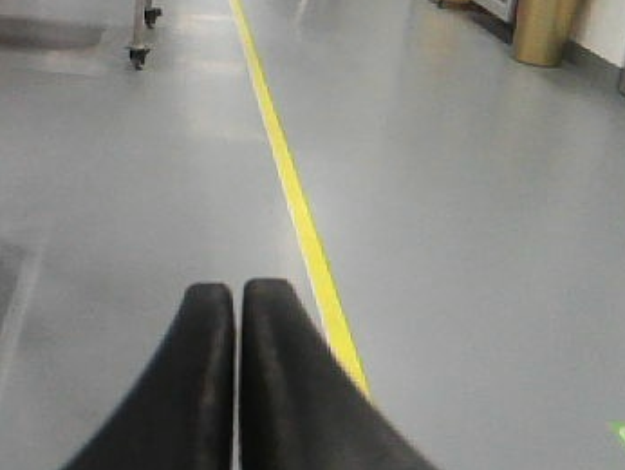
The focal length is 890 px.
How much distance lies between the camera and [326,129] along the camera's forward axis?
10.397ft

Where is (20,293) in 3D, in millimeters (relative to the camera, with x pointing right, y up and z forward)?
(-624, -127, 1909)

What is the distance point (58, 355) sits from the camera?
1.738 metres

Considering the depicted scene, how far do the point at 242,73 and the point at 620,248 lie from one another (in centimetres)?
170.8

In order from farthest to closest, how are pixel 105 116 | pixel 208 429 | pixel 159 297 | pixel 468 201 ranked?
1. pixel 105 116
2. pixel 468 201
3. pixel 159 297
4. pixel 208 429

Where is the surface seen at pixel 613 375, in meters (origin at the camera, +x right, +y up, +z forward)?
(0.629, -0.287, 2.008)

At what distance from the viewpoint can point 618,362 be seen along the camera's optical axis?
2.050 meters

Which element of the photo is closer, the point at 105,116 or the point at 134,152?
the point at 134,152

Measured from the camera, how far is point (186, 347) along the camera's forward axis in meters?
0.097

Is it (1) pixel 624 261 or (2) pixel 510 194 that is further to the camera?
(2) pixel 510 194

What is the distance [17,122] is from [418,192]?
4.240 feet

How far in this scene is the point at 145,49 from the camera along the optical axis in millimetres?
3493

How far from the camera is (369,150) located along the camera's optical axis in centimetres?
303.7

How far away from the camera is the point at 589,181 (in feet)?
10.107

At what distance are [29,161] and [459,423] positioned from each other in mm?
1445

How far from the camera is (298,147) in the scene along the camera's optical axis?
297.1 centimetres

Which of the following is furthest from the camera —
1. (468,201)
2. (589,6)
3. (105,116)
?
(589,6)

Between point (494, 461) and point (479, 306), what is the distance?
555 millimetres

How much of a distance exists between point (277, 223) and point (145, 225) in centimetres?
35.9

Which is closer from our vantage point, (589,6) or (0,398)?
(0,398)

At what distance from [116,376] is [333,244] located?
807mm

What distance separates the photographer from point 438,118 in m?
3.472

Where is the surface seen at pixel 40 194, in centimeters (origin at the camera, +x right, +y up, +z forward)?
(-72.7, 10.5, 235.6)
